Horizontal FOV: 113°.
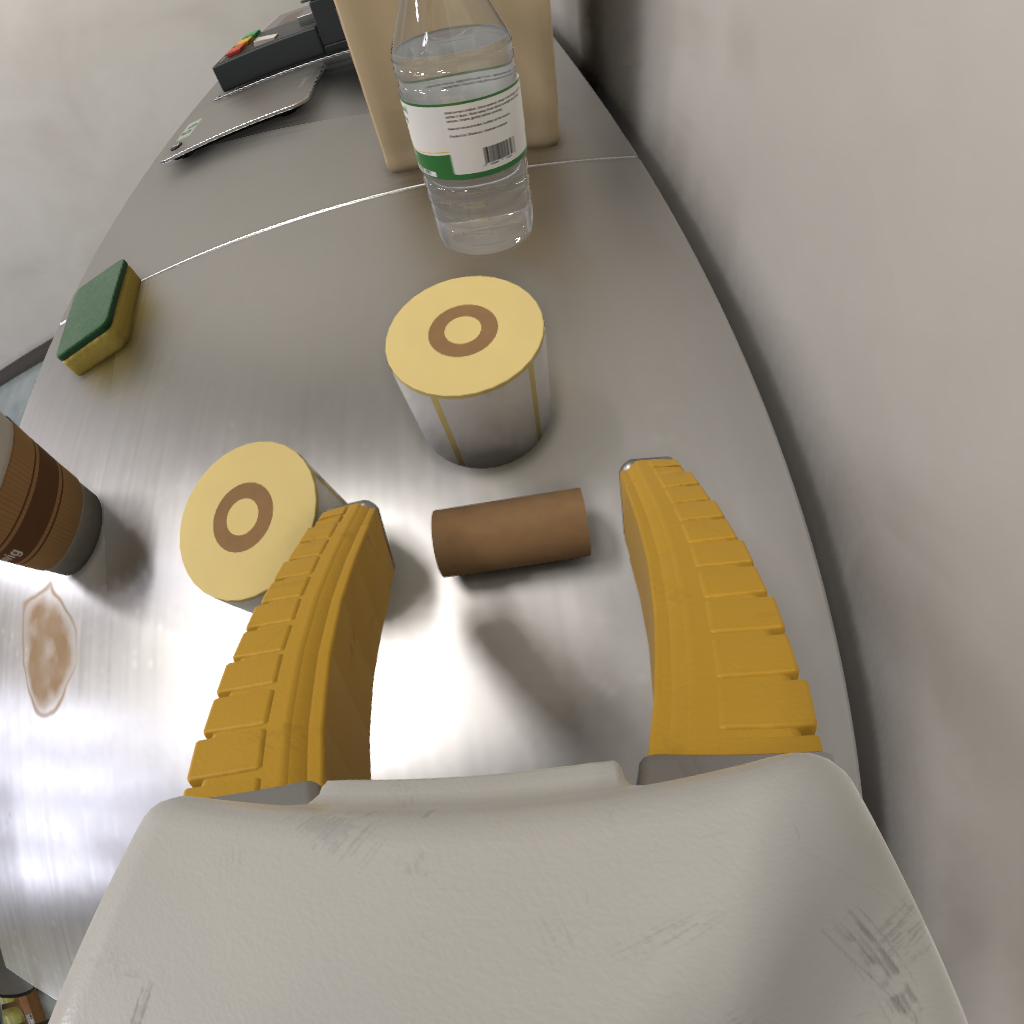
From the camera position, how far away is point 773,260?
221 millimetres

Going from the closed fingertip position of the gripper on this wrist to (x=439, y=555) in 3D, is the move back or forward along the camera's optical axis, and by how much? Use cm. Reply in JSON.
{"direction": "forward", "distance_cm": 3.7}

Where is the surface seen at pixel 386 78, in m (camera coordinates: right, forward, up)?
(-0.091, 0.276, 0.314)

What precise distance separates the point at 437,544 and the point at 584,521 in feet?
0.193

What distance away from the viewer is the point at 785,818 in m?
0.037

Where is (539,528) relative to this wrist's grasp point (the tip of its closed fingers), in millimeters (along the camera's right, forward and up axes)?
(14, 34, -3)

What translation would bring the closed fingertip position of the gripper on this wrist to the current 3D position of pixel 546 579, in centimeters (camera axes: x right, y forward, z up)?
(1.8, 5.5, -2.6)

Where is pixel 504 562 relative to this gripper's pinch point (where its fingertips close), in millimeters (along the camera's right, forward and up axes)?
(0, 40, -17)

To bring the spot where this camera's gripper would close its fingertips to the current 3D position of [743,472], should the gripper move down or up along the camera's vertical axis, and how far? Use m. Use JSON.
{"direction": "up", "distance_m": 0.023}

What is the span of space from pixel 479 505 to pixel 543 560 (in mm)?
35

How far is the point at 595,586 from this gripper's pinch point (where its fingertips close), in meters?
0.071

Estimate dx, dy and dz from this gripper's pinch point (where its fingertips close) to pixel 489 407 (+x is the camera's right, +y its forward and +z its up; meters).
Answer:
(-0.006, 0.031, 0.044)

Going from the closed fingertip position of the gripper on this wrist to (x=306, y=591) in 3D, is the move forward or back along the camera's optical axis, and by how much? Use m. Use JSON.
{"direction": "back", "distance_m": 0.054}

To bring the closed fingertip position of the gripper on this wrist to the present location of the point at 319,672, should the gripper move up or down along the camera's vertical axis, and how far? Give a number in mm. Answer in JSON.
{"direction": "down", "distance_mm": 26}

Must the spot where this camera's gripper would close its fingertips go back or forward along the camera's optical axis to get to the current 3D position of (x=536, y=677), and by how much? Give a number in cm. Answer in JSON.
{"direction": "forward", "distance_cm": 4.0}

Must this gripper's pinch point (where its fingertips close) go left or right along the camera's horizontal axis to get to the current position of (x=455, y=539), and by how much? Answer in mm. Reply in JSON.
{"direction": "left", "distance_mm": 19}

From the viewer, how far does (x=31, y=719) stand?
8.61 inches

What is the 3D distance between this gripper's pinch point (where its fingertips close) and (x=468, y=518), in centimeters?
4.1

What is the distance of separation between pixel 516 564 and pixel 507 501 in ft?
0.085

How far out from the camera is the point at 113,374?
12.45 inches
